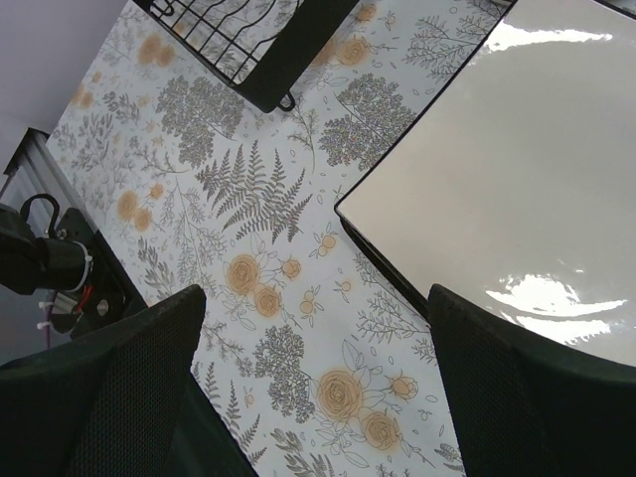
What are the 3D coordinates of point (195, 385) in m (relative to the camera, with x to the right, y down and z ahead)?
(-0.123, 0.143, 0.390)

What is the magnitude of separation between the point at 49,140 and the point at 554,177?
70.3 cm

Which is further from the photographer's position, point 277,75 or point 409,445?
point 277,75

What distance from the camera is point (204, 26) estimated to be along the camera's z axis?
0.469m

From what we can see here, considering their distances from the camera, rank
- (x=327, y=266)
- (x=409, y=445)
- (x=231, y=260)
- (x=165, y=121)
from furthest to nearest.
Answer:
(x=165, y=121) → (x=231, y=260) → (x=327, y=266) → (x=409, y=445)

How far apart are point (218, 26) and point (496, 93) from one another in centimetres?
33.2

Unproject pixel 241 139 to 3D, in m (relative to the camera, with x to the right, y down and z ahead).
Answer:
(-0.081, -0.110, 0.416)

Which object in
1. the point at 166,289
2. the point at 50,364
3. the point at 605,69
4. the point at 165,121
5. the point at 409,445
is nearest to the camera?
the point at 50,364

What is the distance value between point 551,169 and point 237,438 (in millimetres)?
340

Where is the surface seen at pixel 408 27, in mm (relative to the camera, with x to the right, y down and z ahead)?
(80, -191, 342)

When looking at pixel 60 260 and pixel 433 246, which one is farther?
pixel 60 260

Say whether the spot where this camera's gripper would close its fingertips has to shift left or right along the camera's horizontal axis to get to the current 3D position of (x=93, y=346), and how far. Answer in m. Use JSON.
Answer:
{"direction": "left", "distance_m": 0.049}

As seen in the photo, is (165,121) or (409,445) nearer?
(409,445)

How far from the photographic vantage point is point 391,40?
0.349m

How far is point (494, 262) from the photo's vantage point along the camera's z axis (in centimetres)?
27.0

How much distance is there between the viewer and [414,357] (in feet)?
0.960

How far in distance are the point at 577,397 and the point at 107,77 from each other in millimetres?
673

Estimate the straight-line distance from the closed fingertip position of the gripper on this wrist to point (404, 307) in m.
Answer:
0.170

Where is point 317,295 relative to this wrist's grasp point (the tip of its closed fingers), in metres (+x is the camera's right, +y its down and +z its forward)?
(0.001, 0.027, 0.192)

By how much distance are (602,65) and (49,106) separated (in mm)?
746

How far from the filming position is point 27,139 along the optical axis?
65.2 cm

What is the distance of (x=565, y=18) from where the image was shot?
24.8 centimetres

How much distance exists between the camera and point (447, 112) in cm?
28.2

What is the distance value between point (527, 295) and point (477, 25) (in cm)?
21.8

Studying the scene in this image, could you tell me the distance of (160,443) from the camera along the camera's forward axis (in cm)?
10.8

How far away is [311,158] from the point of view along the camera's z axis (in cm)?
36.8

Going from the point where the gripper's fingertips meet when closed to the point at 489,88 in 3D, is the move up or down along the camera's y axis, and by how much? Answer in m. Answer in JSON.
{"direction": "up", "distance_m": 0.127}
